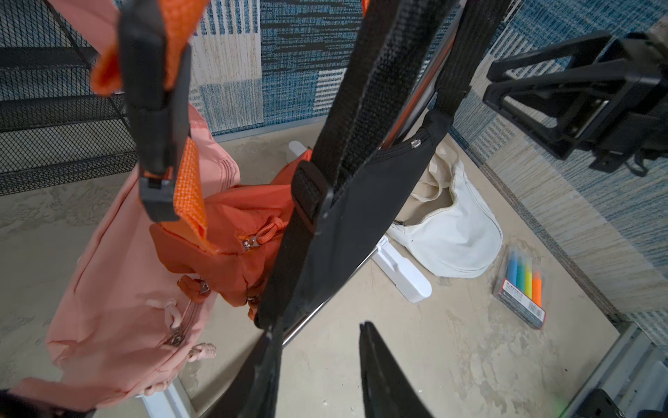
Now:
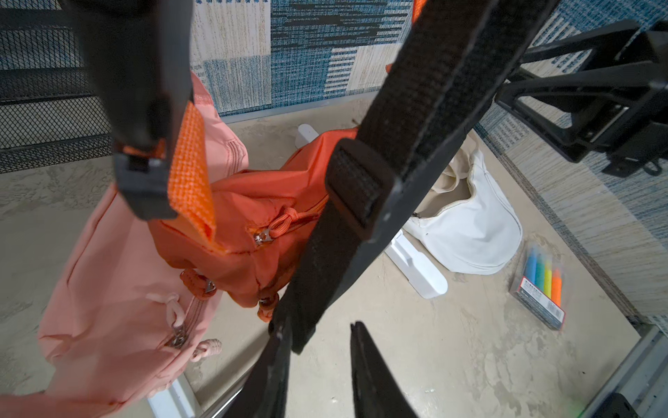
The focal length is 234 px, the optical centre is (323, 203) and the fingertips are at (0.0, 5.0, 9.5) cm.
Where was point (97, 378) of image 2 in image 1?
[103, 371]
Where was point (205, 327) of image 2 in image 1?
[200, 327]
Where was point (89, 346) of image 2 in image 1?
[95, 346]
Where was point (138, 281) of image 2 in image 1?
[139, 289]
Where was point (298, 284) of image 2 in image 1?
[275, 278]
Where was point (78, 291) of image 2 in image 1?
[84, 298]
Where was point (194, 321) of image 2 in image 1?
[190, 322]
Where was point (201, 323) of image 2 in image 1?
[196, 324]
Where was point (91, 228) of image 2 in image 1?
[96, 241]
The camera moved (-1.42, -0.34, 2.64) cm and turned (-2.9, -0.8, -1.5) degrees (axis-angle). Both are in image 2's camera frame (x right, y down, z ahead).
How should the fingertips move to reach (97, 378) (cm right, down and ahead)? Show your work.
In image 1: (103, 371)
Lens distortion: small
Without the rotation = (103, 371) rotated by (2.9, 0.8, 1.5) degrees = (112, 346)
Shift in y = 346 − 378 = -32 px
Pixels from centre = 346 − 203 = 143 px
Depth = (focal length × move down − pixels from centre × move ahead) / shift = (234 × (-0.34) − 143 × 2.64) / (-32) = (-79.56 − 377.52) / (-32) = -457.08 / (-32) = 14.3 cm
Right of the camera ≈ -13.8 cm
Down from the camera ≈ 10.1 cm
Offset = (right, down, depth) − fingertips = (-13.8, 10.1, 14.3) − (0.0, 5.0, 9.5) = (-13.8, 5.1, 4.8) cm
Between the fingers? no
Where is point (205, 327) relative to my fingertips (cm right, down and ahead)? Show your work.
In image 1: (200, 327)
Lens distortion: small
Without the rotation = (200, 327) rotated by (2.9, 0.8, 1.5) degrees = (204, 308)
Shift in y = 308 − 327 = -19 px
Pixels from centre = 308 − 203 = 105 px
Depth = (focal length × move down − pixels from centre × move ahead) / shift = (234 × (-0.34) − 105 × 2.64) / (-19) = (-79.56 − 277.2) / (-19) = -356.76 / (-19) = 18.8 cm
Right of the camera ≈ -9.5 cm
Down from the camera ≈ 9.3 cm
Offset = (right, down, depth) − fingertips = (-9.5, 9.3, 18.8) − (0.0, 5.0, 9.5) = (-9.5, 4.3, 9.3) cm
Between the fingers? no
